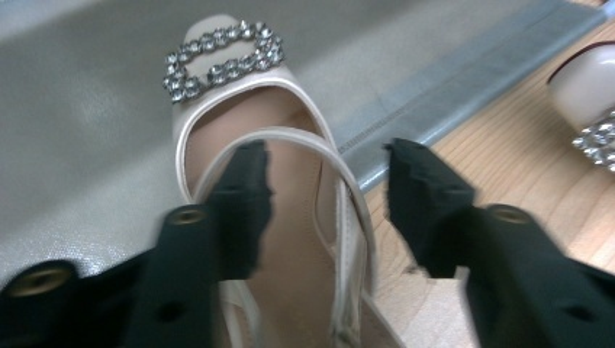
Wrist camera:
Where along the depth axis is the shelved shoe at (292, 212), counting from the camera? roughly 16.9 cm
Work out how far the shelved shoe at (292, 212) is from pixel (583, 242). roughly 15.3 cm
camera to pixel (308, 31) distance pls roughly 21.7 cm
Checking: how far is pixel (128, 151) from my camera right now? roughly 18.7 cm
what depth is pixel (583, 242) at roughly 16.3 cm
